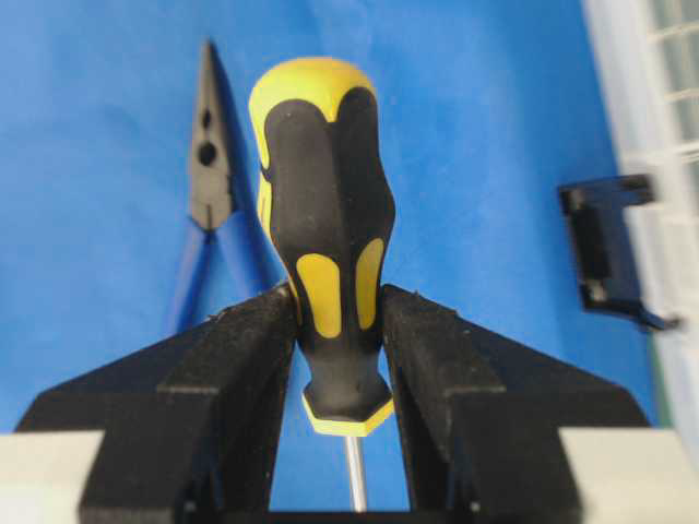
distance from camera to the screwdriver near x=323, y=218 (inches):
4.8
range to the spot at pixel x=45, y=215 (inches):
12.7
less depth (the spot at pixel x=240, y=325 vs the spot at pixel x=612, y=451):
spot at pixel x=612, y=451
